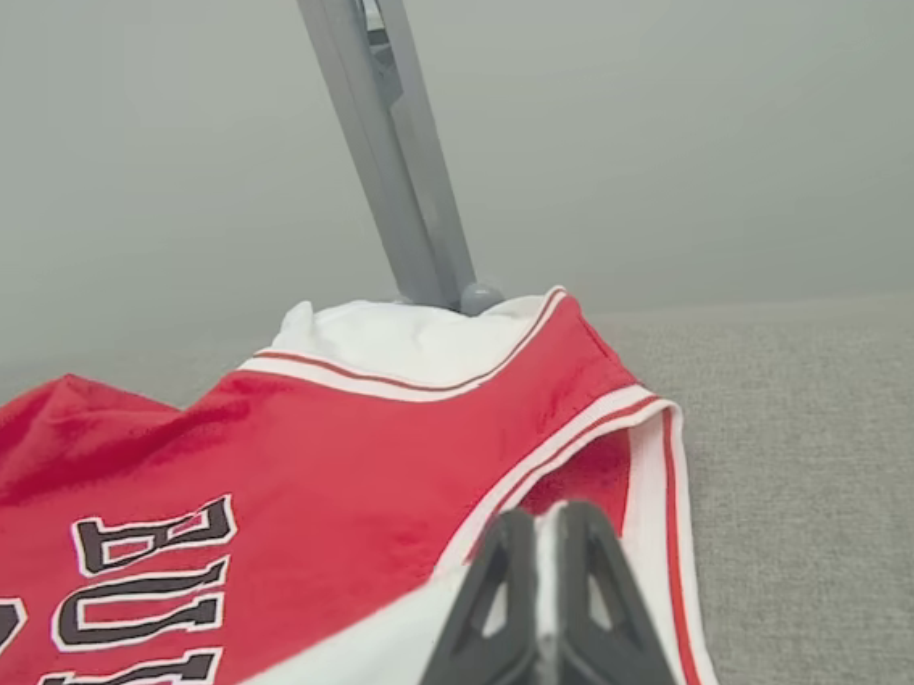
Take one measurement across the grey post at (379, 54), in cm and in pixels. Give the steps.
Actual size ≈ 7.3 cm
Endpoints: (323, 74), (415, 43)
Apparent size = √((415 - 323)² + (74 - 43)²) = 97 px
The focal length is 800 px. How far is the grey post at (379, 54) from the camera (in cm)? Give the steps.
Depth = focal length · actual size / apparent size = 800 · 7.3 / 97 = 60.2 cm
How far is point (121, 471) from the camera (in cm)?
31.1
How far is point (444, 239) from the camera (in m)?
0.676
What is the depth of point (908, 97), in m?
0.515
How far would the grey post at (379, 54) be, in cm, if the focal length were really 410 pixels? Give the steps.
Depth = focal length · actual size / apparent size = 410 · 7.3 / 97 = 30.9 cm
